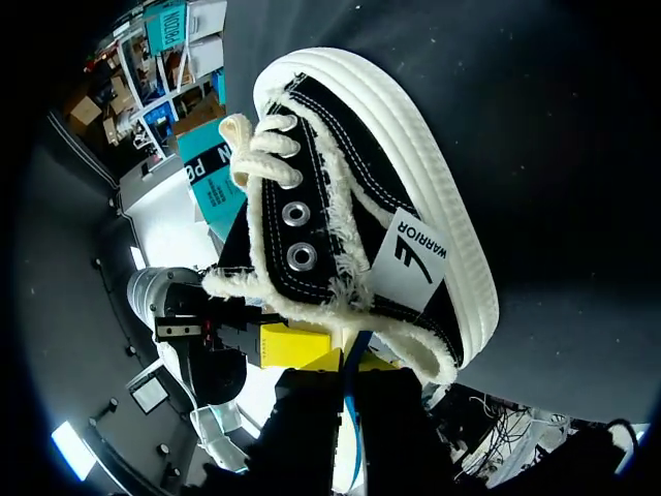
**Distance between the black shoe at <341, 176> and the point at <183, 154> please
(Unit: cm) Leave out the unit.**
42.7

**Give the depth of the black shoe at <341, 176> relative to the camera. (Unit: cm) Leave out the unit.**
9.0

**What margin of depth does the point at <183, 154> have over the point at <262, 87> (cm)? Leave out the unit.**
20.0

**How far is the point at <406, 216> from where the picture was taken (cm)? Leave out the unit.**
8.9

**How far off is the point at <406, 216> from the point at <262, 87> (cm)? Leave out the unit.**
13.1

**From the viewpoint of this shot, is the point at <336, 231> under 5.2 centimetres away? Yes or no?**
no

